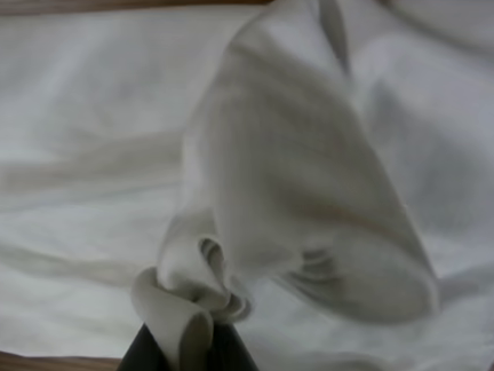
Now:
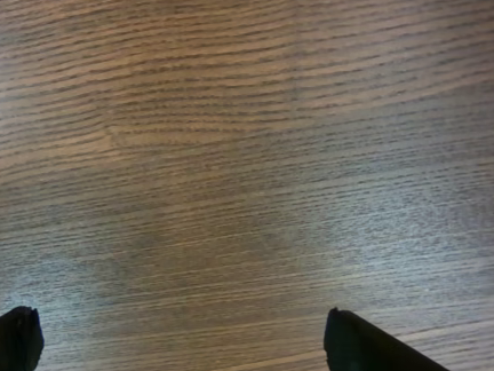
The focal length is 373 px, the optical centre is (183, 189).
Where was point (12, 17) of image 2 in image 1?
out of view
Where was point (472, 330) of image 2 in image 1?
out of view
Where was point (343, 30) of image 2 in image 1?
out of view
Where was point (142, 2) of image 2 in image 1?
out of view
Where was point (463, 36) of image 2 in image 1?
out of view
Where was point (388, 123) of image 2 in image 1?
out of view
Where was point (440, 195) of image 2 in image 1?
out of view
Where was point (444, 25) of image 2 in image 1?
out of view
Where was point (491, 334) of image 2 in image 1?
out of view
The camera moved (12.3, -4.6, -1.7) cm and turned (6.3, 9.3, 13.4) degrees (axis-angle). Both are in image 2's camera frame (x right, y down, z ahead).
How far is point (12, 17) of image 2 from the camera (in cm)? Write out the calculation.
Match in image 1: out of view, so can't triangulate
Depth: about 13.0 cm
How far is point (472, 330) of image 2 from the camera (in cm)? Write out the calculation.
Match in image 1: out of view, so can't triangulate
Depth: about 18.9 cm
